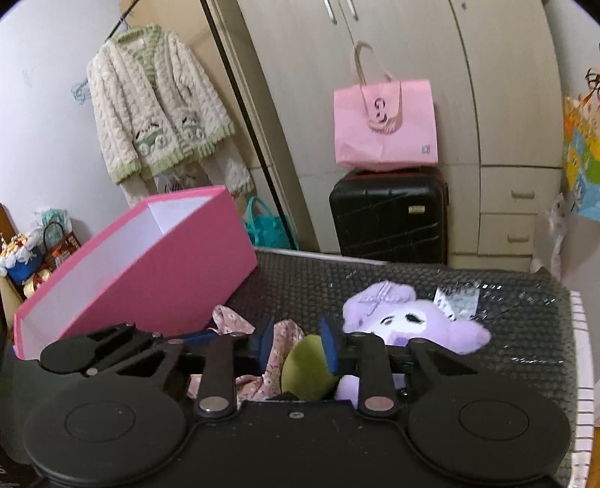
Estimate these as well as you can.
What distance separates point (312, 167) from the camera in mm? Return JSON.
=> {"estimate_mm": 1025}
How far away from the viewer does the purple plush toy at (412, 319) sit in mm? Return JSON.
=> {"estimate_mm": 169}
How far from the camera would you say the pink box at (157, 263) is in mm? Return JSON.
=> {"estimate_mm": 232}
I need the depth offset of point (278, 69) relative to point (492, 339), please. Give it in mm. Return JSON.
=> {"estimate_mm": 653}
How far from the camera would you say point (453, 219) is in mm? Return JSON.
=> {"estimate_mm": 912}
Give me the range from the camera to point (436, 235). Give it in mm. Return JSON.
=> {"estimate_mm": 740}
